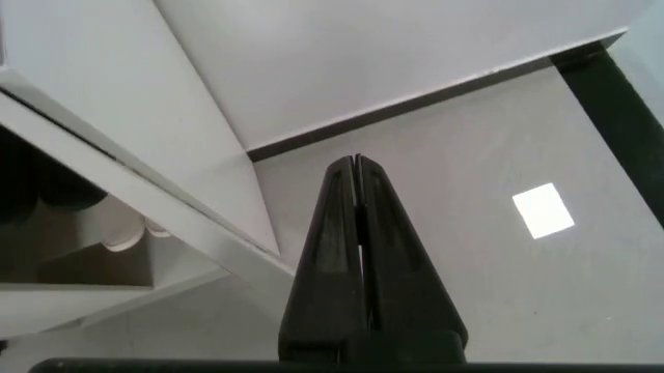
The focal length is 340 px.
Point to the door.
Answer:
(156, 114)

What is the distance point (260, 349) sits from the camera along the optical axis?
0.78 meters
